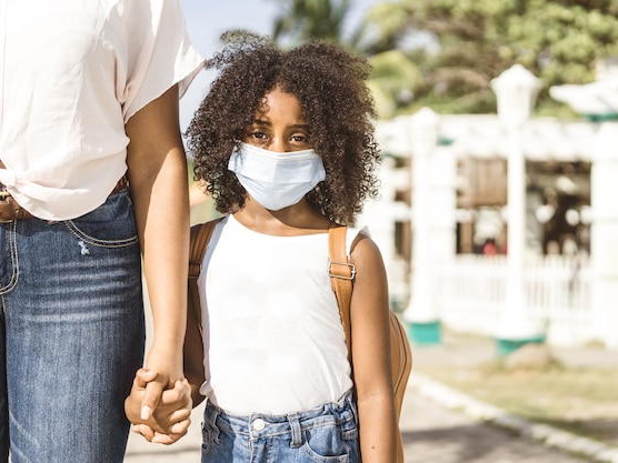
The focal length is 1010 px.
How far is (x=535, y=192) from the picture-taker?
62.3 feet

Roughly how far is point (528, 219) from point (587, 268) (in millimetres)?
6171

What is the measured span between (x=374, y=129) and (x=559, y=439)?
4.28m

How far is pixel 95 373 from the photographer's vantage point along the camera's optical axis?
1.89 metres

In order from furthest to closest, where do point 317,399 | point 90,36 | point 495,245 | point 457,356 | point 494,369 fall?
point 495,245 > point 457,356 > point 494,369 > point 317,399 > point 90,36

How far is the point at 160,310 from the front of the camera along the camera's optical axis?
6.48 feet

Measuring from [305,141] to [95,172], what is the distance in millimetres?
597

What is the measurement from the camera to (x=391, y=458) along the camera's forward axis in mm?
2225

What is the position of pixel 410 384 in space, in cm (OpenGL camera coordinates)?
(90, -136, -892)

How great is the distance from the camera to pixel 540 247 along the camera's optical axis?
1835 centimetres

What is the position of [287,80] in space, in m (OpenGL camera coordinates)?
(-0.05, 0.36, -2.39)

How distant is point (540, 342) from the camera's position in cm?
982

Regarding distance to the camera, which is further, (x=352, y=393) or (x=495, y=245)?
(x=495, y=245)

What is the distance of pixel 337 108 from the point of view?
7.85ft

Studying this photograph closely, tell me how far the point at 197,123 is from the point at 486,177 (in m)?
17.3

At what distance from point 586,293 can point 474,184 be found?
733 centimetres

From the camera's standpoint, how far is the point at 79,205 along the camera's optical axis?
6.15 ft

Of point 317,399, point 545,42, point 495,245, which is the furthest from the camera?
point 495,245

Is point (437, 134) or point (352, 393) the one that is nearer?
point (352, 393)

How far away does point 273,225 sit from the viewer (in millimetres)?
2343

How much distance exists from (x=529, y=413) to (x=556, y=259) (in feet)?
19.6

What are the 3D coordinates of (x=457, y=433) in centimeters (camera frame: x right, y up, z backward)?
(100, -137, -679)

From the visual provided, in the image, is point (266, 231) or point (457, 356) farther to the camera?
point (457, 356)
